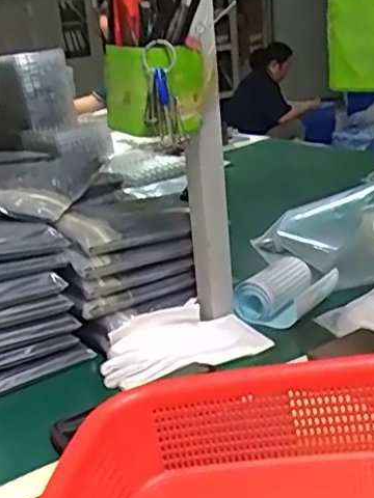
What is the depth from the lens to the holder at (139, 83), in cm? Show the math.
Edges: (103, 75), (208, 75)
Actual span across the line of sight ≈ 9.7 cm
Apparent span = 208 − 103 = 105 px
Focal length ≈ 660 px
Distance = focal length × actual span / apparent span = 660 × 9.7 / 105 = 61.0 cm
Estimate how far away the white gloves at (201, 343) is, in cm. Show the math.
Edges: (103, 384), (270, 339)
Actual span across the line of sight ≈ 18.1 cm
Apparent span = √((270 − 103)² + (384 − 339)²) = 173 px
Distance = focal length × actual span / apparent span = 660 × 18.1 / 173 = 69.1 cm
